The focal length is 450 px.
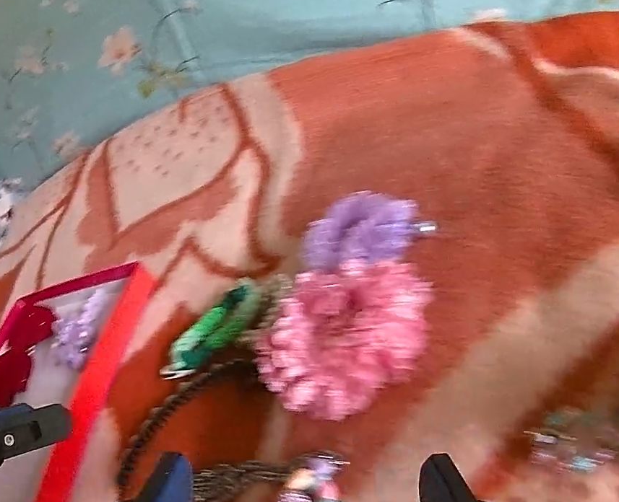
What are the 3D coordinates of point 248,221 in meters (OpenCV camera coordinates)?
(-0.055, -0.028, 0.410)

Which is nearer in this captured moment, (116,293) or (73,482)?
(73,482)

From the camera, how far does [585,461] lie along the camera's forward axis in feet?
0.460

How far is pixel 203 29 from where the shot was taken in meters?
0.480

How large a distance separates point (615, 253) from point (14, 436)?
0.318m

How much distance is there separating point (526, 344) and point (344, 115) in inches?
12.23

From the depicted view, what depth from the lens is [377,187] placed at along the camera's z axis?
0.352m

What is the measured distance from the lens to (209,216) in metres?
0.428

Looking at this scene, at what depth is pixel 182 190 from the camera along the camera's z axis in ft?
1.542

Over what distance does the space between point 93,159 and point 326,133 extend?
0.333m

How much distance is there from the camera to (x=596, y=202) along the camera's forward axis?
0.778ft

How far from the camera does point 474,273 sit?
9.73 inches

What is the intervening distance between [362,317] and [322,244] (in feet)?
0.285

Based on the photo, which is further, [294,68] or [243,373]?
[294,68]

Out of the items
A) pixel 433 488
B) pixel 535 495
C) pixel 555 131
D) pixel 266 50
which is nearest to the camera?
pixel 433 488

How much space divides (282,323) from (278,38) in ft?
1.261

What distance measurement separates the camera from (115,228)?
1.570 feet

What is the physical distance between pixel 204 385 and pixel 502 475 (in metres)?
0.201

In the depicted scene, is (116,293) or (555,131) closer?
(555,131)

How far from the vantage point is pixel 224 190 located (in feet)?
1.462

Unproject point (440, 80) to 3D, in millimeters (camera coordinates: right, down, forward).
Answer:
(128, -176, 414)

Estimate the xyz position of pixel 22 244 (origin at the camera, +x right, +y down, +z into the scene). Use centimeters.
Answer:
(-42.4, -3.0, 56.8)

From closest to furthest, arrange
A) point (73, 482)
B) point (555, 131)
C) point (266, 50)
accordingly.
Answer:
point (73, 482) < point (555, 131) < point (266, 50)
